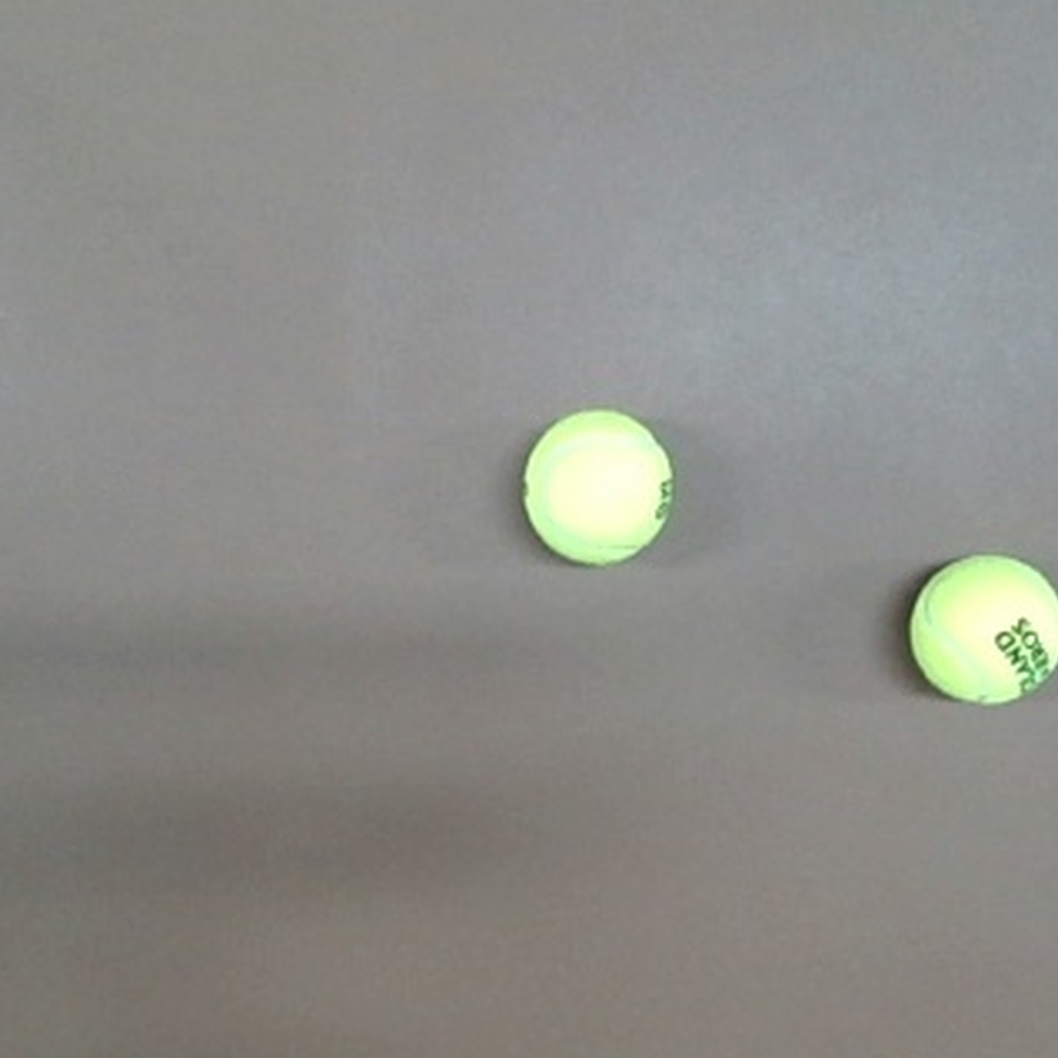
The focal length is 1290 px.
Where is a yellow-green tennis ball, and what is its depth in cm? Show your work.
Position in the image: (597, 467)
Endpoints: (597, 410), (597, 563)
Apparent span = 563 - 410 = 153 px
Physical span ≈ 6.8 cm
Depth = focal length · physical span / apparent span = 1290 · 6.8 / 153 = 57.3 cm
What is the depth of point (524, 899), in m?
0.65
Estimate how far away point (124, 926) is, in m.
0.66
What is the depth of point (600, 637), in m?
0.63
